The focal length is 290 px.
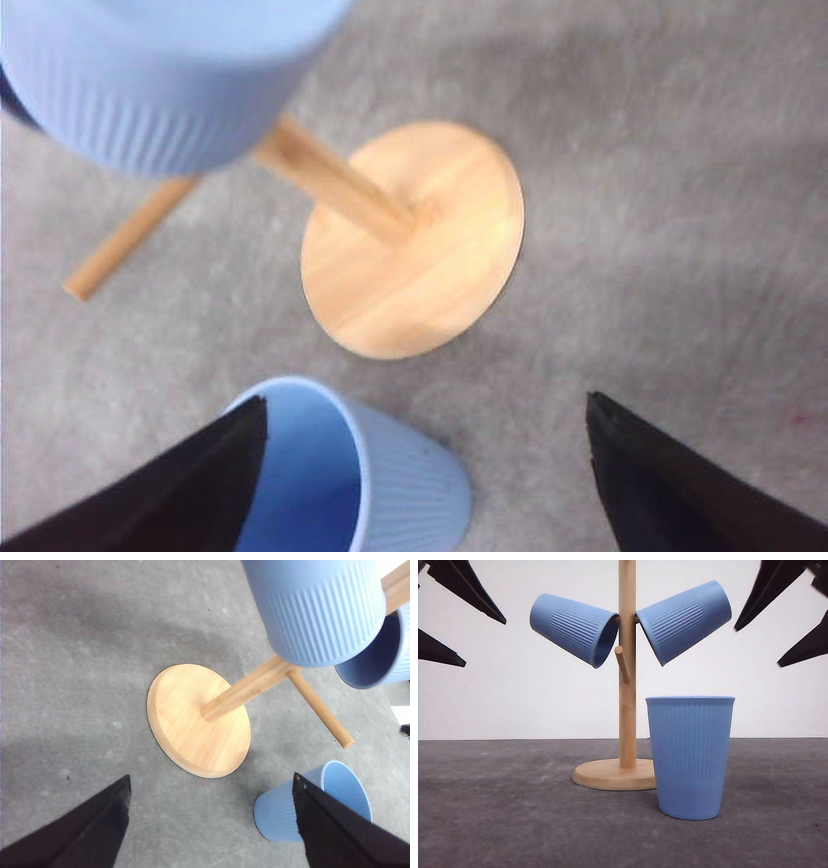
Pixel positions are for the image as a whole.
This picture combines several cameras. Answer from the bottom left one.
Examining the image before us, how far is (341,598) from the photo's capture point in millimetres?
168

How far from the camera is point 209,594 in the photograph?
50.5cm

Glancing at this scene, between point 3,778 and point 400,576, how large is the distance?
0.32 meters

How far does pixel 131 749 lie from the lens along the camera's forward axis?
0.978 ft

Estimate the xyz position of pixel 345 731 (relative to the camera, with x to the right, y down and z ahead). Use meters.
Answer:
(0.104, 0.014, 0.231)

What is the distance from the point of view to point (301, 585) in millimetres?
162

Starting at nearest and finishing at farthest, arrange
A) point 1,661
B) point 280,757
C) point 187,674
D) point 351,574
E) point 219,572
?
point 351,574, point 1,661, point 187,674, point 280,757, point 219,572

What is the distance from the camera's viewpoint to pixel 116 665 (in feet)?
1.08

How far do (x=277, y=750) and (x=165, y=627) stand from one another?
24.2 cm

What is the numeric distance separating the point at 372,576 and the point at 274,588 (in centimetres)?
6.0

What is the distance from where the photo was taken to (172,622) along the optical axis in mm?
416

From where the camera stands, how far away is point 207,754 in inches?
13.34

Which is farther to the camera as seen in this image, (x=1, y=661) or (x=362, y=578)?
(x=1, y=661)

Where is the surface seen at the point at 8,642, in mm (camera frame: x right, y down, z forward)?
(-189, -66, 269)

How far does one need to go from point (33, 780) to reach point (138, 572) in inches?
12.38

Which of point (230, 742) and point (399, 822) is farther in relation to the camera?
point (399, 822)

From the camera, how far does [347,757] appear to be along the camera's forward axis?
55.8 centimetres
